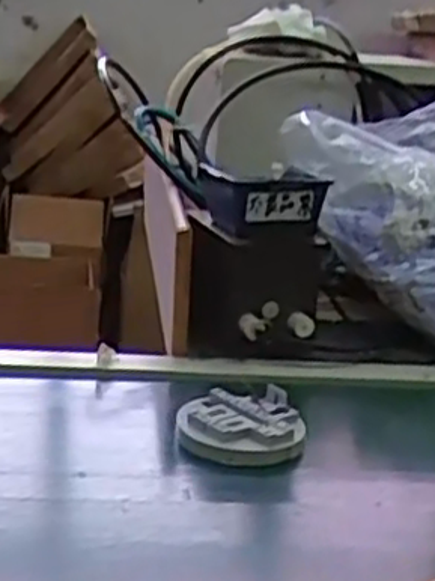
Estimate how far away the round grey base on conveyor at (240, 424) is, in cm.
79.2
